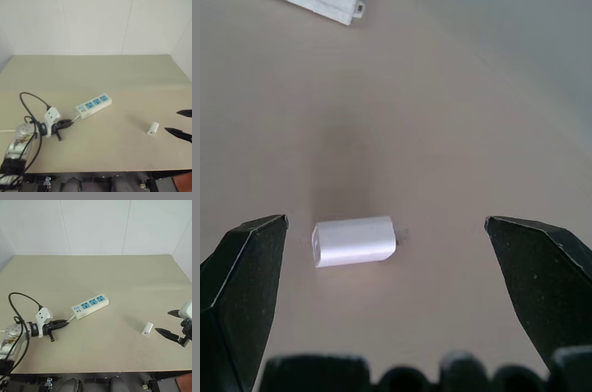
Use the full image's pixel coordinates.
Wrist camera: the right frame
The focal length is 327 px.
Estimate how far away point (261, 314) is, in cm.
7.7
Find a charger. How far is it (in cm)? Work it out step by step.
Location: (354, 240)
Endpoints: (352, 219), (356, 262)
Apparent size = sqrt((356 - 352)^2 + (262 - 219)^2) = 43 px
Real size: about 2.7 cm
Depth = focal length * real size / apparent size = 327 * 2.7 / 43 = 20.5 cm
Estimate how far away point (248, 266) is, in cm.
7.0
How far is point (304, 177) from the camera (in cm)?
23.8
